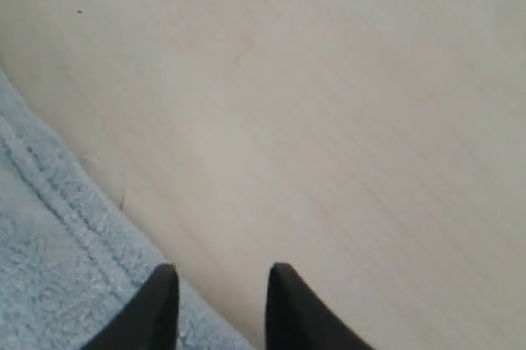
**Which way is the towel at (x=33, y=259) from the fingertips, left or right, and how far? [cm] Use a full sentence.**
The off-center distance of the towel from the gripper centerline is 5 cm to the left.

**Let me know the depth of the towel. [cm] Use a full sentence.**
From the lens, the towel is about 13 cm away.

